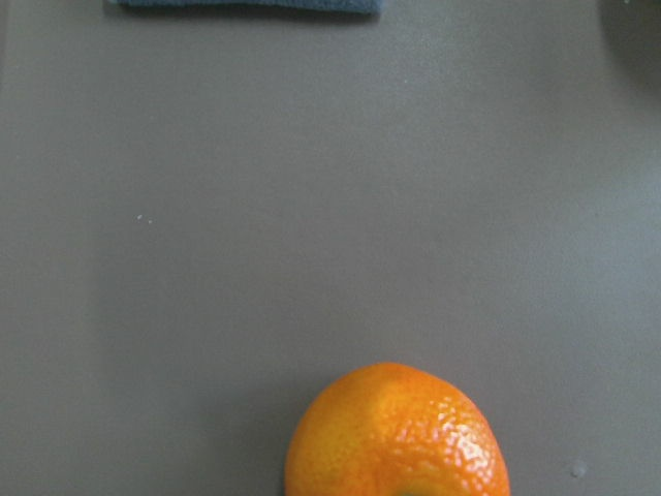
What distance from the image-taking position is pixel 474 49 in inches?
8.30

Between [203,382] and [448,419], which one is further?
[203,382]

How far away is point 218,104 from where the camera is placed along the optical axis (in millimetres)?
211

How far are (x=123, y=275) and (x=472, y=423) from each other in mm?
149

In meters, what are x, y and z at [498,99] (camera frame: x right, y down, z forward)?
(0.072, -0.064, 0.208)

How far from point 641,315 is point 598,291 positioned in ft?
0.065

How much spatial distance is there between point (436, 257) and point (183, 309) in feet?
0.355

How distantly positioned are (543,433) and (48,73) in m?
0.263

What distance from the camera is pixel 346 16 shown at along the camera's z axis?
0.214 meters

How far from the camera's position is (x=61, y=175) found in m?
0.209

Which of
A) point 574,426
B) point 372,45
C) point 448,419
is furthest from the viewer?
point 372,45

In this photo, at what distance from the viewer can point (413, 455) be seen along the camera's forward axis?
0.138 metres

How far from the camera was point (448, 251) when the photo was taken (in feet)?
0.658

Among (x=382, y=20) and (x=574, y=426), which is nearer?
(x=574, y=426)

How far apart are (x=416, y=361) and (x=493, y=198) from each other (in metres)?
0.076

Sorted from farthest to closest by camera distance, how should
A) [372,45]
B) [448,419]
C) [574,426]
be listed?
1. [372,45]
2. [574,426]
3. [448,419]

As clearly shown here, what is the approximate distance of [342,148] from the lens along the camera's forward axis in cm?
20.7

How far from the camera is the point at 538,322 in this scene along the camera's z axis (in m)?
0.196

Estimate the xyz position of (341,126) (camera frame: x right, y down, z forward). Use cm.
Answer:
(0.4, -5.2, 20.8)

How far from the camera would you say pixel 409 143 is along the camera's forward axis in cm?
20.6

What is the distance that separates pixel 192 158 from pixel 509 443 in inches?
6.98

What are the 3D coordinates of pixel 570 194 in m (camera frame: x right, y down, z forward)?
(0.101, -0.022, 0.202)

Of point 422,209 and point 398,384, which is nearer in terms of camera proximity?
point 398,384
